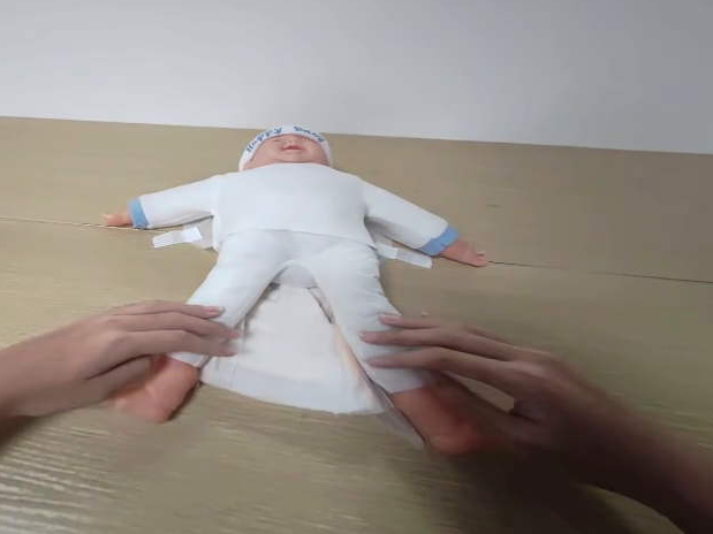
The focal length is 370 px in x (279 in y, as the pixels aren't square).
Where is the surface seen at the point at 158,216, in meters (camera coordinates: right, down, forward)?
(-0.223, -0.075, 0.391)

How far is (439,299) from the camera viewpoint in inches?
18.94

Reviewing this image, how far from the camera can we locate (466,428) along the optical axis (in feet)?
1.119

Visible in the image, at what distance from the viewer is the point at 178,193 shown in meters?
0.400

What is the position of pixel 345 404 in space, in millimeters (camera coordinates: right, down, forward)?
(-13, 134, 319)

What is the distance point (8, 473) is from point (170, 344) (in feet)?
0.568

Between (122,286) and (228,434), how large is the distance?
0.671ft

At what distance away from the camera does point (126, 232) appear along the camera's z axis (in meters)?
0.392

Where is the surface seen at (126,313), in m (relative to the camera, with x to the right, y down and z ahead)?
(-0.168, 0.054, 0.253)

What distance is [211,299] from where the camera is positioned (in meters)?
0.317

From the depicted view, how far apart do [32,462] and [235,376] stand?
171 mm

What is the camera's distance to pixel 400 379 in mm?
343

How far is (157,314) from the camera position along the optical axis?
0.266 m

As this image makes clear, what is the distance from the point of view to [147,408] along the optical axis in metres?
0.265

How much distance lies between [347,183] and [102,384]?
1.169 ft

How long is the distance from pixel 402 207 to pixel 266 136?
201mm

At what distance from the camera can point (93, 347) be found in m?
0.217
